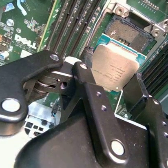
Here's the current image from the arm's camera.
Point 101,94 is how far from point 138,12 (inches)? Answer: 4.6 in
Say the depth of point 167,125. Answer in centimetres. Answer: 9.1 cm
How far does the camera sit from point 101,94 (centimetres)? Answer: 8.4 cm
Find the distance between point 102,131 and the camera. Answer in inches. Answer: 2.5 in
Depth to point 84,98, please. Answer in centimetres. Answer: 8.3 cm
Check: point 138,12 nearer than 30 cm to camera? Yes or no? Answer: yes
